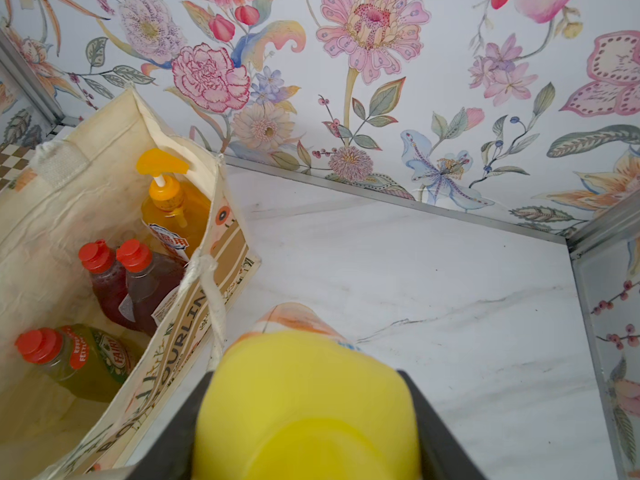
further back: the spot at pixel (x=556, y=79) or the spot at pixel (x=506, y=204) = the spot at pixel (x=506, y=204)
the tall orange pump bottle located at (x=170, y=207) z-depth = 0.343 meters
depth of the spot at pixel (x=84, y=397) = 0.340 meters
dist the spot at pixel (x=556, y=79) to the spot at pixel (x=324, y=364) = 0.520 meters
the spot at pixel (x=506, y=204) ↔ the tall orange pump bottle located at (x=170, y=207) distance = 0.611 meters
the spot at pixel (x=401, y=154) compared to the spot at pixel (x=147, y=386), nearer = the spot at pixel (x=147, y=386)
the spot at pixel (x=416, y=232) depth estimate = 0.600 meters
